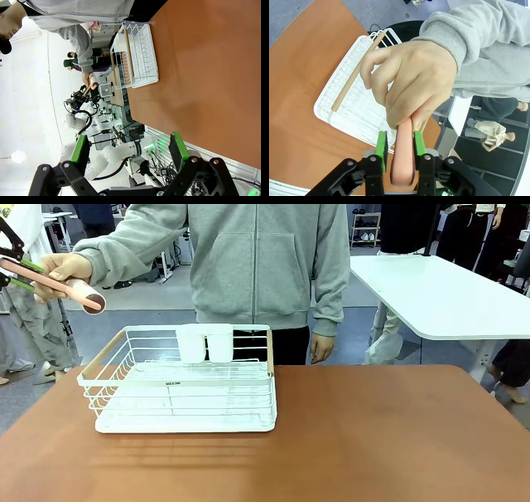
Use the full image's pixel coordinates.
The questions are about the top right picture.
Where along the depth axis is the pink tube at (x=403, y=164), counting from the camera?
Roughly 11.0 cm.

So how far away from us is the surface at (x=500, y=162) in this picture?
Roughly 341.4 cm.

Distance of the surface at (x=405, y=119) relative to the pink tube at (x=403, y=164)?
Roughly 6.4 cm.

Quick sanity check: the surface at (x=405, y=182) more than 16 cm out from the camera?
No.

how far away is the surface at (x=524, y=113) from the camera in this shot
Roughly 356.5 cm.

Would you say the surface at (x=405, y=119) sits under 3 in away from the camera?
No.

